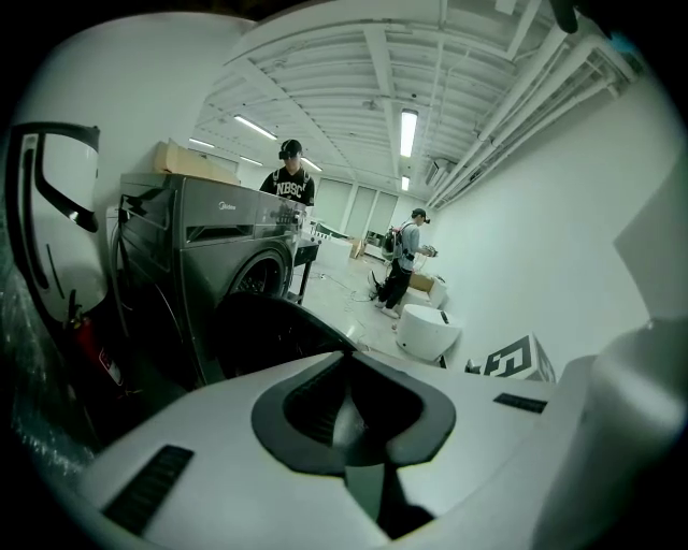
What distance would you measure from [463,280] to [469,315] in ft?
1.98

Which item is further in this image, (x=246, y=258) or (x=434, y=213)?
(x=434, y=213)

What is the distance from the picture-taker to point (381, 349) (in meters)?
1.58

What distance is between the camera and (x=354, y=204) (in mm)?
4961

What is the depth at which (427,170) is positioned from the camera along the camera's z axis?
3.15 meters

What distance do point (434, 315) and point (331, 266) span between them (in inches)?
100.58

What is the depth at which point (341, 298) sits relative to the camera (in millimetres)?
2456

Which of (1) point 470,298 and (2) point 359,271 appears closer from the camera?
(1) point 470,298

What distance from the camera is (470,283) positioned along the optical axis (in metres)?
1.72

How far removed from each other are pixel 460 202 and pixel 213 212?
4.13 meters

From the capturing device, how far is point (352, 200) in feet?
16.11

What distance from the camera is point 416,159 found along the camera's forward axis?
9.368ft

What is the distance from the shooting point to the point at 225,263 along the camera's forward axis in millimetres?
343

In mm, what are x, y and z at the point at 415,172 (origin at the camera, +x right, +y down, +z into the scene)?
(1779, -2585, 3519)

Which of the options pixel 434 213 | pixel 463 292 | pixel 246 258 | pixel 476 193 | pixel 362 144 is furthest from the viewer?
pixel 434 213

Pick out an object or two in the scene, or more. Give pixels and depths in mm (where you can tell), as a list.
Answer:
- door (268, 334)
- washer (231, 247): 345 mm

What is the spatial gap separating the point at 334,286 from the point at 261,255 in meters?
2.33

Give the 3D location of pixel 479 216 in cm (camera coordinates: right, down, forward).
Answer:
(200.0, -86.1, 192.3)
